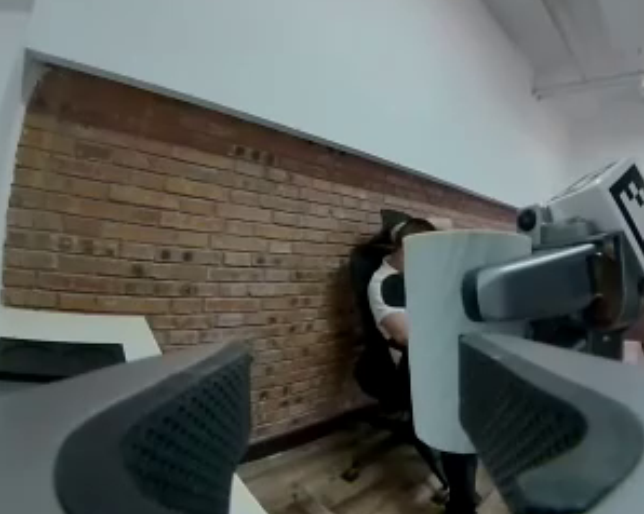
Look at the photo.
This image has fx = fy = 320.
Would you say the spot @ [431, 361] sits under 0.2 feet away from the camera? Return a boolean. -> False
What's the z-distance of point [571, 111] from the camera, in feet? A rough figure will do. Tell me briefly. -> Point [571, 111] has a depth from the camera of 11 feet.
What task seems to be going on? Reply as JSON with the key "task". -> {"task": "two robot grippers handling a pale cylindrical object, perhaps passing it between them"}
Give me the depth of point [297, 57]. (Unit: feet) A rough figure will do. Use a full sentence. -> Seen from the camera, point [297, 57] lies at a depth of 3 feet.
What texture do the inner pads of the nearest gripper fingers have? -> They have a dark, bumpy grid-like texture.
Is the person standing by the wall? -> No, the person is sitting in a dark chair near the wall.
